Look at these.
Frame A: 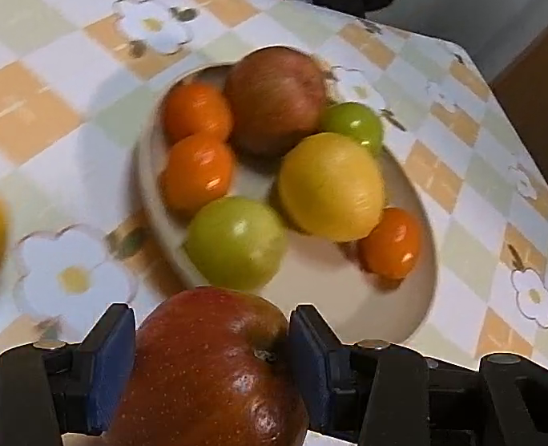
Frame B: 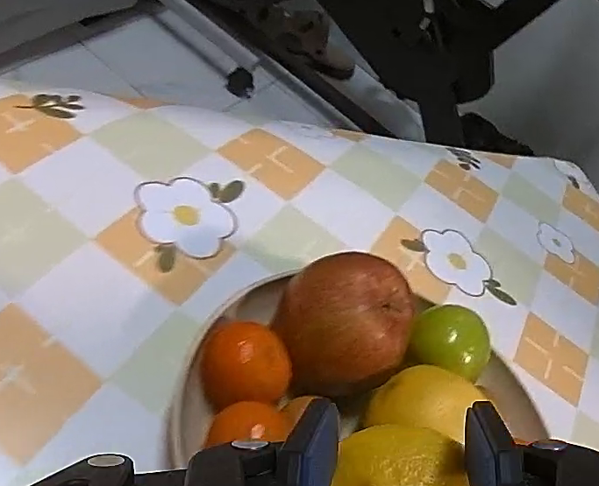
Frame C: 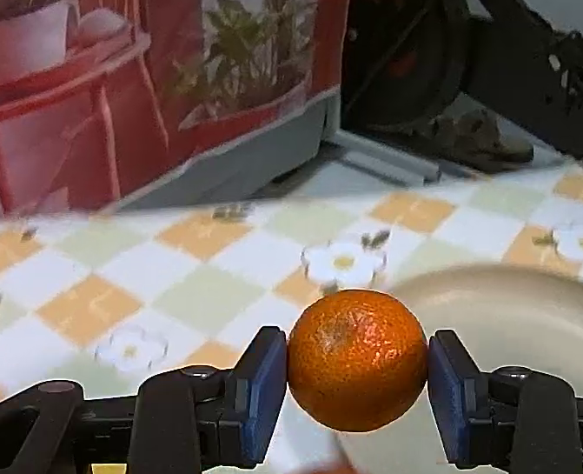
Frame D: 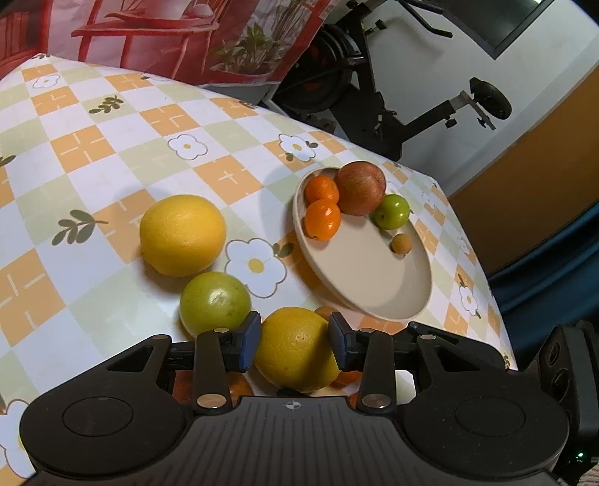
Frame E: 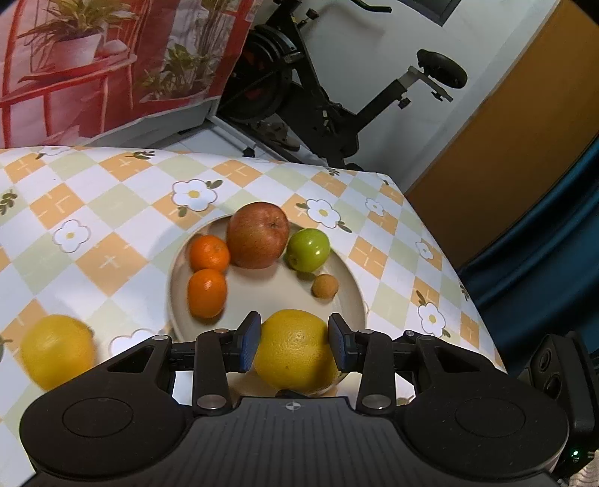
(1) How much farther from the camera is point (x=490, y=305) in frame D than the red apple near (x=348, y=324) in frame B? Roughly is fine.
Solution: 177 mm.
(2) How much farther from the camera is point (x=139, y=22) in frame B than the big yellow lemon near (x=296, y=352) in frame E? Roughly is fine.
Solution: 1126 mm.
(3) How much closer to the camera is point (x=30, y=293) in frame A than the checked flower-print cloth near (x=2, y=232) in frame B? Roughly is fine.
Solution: 44 mm.
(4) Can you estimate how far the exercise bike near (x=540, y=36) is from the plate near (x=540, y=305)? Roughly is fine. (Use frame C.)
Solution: 780 mm.
